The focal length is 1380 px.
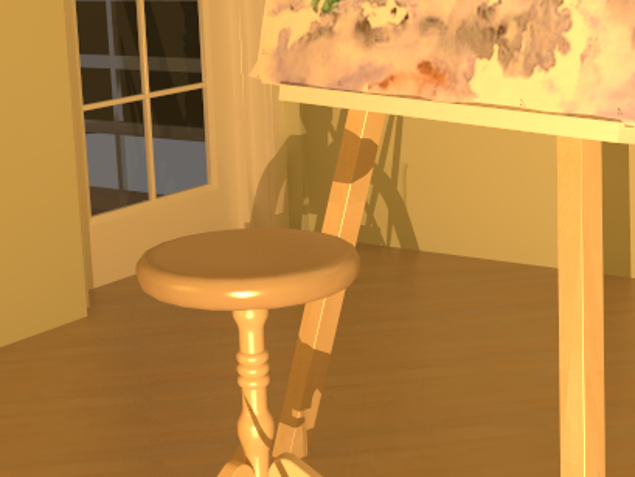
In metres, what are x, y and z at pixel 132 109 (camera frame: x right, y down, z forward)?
(-0.56, -0.39, 4.14)

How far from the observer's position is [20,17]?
3.46 metres

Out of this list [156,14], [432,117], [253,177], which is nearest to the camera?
[432,117]

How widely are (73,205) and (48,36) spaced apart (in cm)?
46

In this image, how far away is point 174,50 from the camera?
14.0 ft

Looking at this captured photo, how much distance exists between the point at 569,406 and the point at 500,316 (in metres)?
1.46

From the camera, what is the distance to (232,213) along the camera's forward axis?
4.56 m

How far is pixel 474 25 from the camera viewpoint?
7.48 feet

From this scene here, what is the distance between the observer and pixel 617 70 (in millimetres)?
2057

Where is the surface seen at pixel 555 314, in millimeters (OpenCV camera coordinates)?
(624, 200, 3649)

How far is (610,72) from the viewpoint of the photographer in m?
2.07

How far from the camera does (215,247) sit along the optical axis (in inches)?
87.5

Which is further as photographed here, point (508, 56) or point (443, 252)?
point (443, 252)

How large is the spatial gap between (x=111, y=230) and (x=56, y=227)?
0.45 m

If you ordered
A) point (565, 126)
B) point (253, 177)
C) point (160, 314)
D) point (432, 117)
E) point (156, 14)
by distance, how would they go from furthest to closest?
point (253, 177) > point (156, 14) > point (160, 314) > point (432, 117) > point (565, 126)

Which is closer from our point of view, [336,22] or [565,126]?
[565,126]

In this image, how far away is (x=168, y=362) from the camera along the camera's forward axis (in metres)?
3.36

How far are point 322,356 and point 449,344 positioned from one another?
31.8 inches

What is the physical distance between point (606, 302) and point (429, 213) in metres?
0.76

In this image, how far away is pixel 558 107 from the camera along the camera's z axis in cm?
213

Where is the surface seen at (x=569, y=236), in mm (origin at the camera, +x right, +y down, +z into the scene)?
(397, -2, 2193)

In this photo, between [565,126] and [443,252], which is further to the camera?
[443,252]

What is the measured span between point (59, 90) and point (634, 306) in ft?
5.33
